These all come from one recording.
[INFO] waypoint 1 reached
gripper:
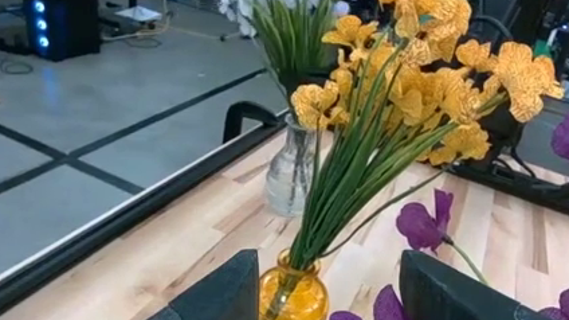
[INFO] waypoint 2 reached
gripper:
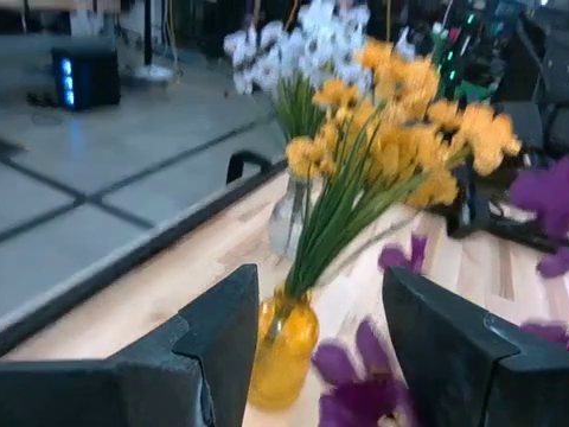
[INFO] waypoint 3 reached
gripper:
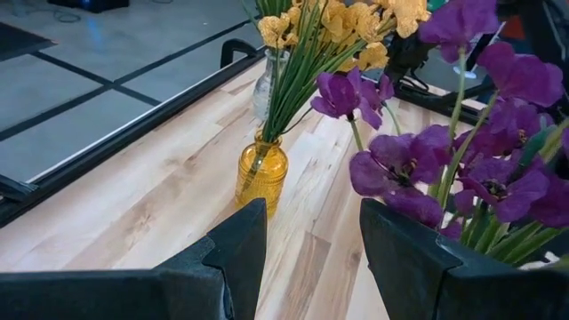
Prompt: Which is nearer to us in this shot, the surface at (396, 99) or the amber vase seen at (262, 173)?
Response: The amber vase seen at (262, 173)

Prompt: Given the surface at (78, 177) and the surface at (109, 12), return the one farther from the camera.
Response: The surface at (109, 12)

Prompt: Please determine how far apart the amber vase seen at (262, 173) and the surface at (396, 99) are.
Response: About 0.6 meters

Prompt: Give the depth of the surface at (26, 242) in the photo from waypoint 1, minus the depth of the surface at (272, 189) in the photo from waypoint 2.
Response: 0.8 meters

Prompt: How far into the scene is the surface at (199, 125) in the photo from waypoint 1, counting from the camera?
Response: About 2.7 meters

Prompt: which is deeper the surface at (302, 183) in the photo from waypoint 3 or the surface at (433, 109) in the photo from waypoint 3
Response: The surface at (433, 109) in the photo from waypoint 3

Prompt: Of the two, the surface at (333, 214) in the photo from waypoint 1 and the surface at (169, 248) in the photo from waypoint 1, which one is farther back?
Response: The surface at (169, 248) in the photo from waypoint 1

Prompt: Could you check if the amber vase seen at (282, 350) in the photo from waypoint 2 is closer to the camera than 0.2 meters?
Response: Nope

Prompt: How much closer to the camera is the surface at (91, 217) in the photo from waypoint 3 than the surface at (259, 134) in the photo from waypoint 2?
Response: 3.2 meters

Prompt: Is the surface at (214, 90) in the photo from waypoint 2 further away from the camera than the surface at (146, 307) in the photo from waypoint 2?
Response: Yep

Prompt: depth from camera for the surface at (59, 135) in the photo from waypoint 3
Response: About 1.5 meters

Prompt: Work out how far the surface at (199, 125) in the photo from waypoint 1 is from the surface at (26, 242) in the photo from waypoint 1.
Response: About 1.3 meters

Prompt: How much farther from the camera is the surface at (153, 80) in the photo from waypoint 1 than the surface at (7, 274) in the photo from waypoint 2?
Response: 1.7 meters

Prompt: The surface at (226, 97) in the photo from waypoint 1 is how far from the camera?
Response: About 3.2 meters

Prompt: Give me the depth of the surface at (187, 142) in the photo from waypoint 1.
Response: About 2.5 meters

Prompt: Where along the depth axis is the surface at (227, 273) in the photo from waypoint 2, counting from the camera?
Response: About 0.5 meters

